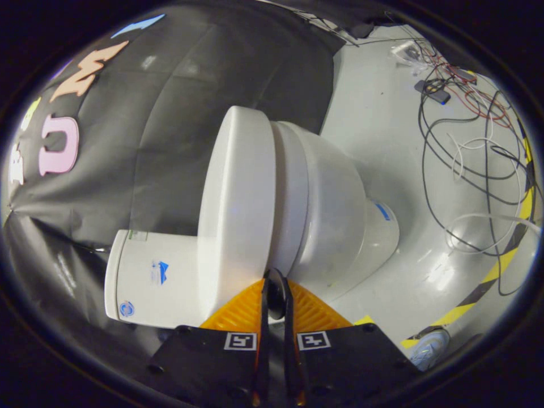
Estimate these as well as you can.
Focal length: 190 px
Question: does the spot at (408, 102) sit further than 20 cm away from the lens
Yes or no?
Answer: yes

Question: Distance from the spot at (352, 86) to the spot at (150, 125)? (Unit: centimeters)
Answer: roughly 83.7 cm

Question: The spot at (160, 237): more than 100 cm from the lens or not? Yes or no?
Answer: no

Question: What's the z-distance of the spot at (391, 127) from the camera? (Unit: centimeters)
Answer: roughly 42.6 cm

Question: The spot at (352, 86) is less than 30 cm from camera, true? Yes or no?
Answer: no

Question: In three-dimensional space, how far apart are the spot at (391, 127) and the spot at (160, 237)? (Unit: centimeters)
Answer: roughly 79.3 cm

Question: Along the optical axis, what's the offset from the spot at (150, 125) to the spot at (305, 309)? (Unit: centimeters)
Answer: roughly -38.7 cm

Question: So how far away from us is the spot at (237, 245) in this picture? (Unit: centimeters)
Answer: roughly 12.8 cm

